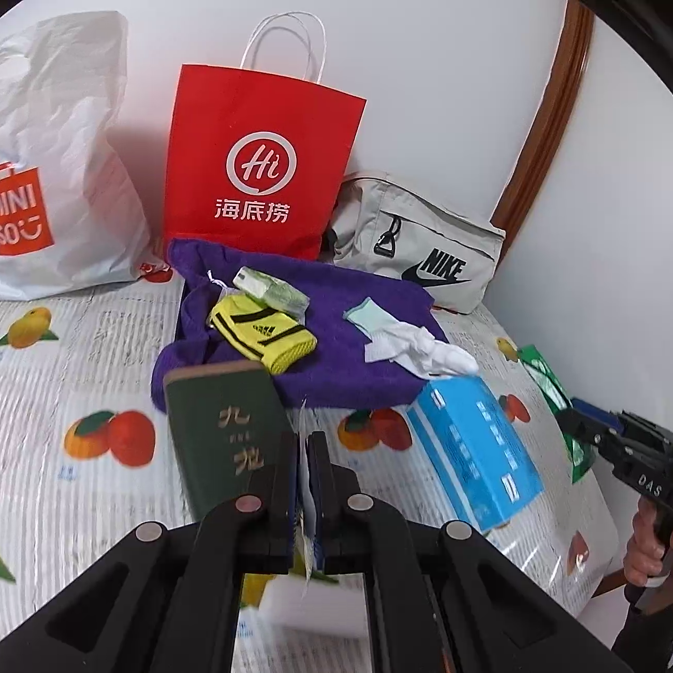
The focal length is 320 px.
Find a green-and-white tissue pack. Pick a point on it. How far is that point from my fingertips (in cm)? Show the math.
Where the fingertips would meet: at (299, 442), depth ~ 13.1 cm
Green-and-white tissue pack: at (271, 290), depth ~ 30.8 cm
Forward = object depth - fingertip depth = 30.8 - 13.1 = 17.7 cm
Right of the fingertips ~ -2.8 cm
Down from the fingertips ~ -10.2 cm
Straight-line distance = sqrt(forward**2 + right**2 + down**2) = sqrt(17.7**2 + (-2.8)**2 + (-10.2)**2) = 20.6 cm
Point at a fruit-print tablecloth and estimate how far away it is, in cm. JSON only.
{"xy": [46, 394], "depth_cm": 22.7}
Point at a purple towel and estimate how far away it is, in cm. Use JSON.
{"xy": [347, 332], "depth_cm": 39.2}
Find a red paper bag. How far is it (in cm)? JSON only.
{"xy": [258, 161], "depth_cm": 32.7}
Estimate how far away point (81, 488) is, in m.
0.188
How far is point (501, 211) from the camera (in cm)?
60.3
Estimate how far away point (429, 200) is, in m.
0.421
